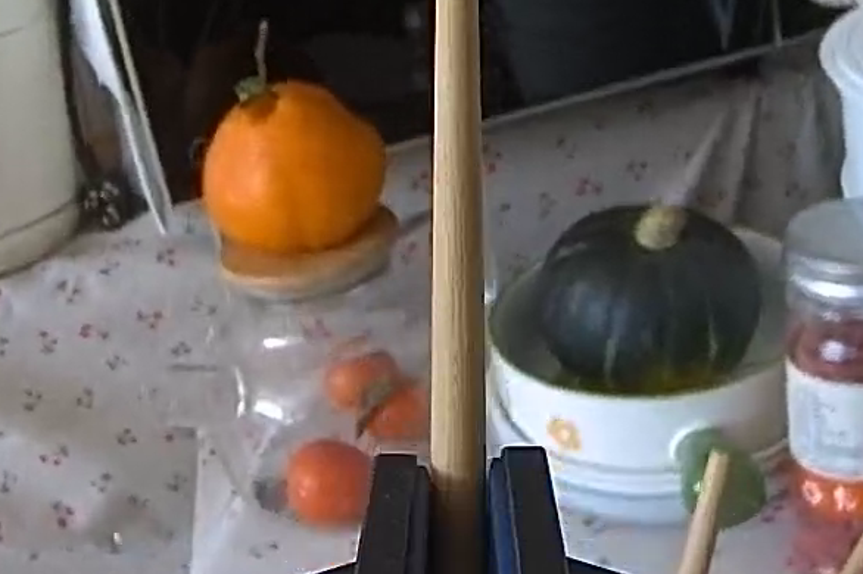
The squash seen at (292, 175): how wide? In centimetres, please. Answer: 7.7 cm
